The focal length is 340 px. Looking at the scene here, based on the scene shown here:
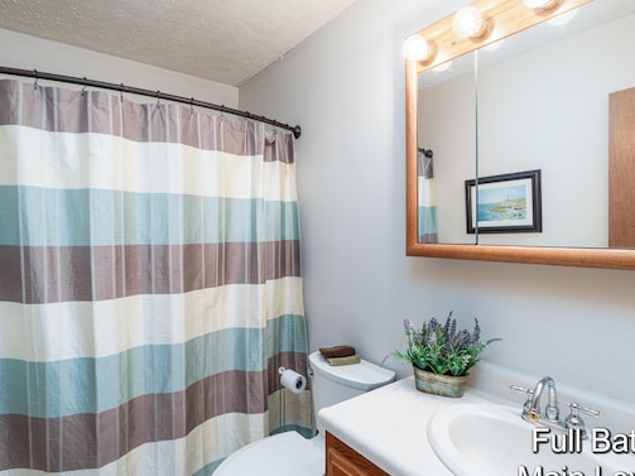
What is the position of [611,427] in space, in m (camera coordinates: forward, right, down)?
(0.92, 0.78, 0.51)

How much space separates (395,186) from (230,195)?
0.83 m

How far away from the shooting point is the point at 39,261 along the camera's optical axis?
1.27 metres

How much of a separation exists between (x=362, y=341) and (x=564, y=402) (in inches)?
31.6

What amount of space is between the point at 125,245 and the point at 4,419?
775mm

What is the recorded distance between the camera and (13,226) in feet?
4.09

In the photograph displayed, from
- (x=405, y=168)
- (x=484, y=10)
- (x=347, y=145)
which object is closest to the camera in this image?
(x=484, y=10)

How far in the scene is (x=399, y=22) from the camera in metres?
1.44

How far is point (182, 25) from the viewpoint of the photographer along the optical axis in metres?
1.75

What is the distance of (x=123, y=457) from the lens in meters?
1.42

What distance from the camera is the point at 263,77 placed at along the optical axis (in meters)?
2.25

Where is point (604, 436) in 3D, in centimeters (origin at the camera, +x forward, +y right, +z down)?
(92, 76, 53)

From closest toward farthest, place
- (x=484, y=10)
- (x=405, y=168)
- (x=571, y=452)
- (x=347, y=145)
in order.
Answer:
(x=571, y=452) → (x=484, y=10) → (x=405, y=168) → (x=347, y=145)

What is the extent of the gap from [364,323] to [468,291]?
542 millimetres

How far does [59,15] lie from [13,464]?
1.96m

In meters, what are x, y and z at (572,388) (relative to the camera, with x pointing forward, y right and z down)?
(1.01, 0.74, 0.44)

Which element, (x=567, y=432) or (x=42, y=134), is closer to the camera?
(x=567, y=432)

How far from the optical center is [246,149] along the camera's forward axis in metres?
1.81

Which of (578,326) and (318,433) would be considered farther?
(318,433)

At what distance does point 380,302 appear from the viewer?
1543 millimetres

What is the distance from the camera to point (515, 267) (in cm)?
113

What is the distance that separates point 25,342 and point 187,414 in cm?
75

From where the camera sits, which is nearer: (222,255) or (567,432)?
(567,432)
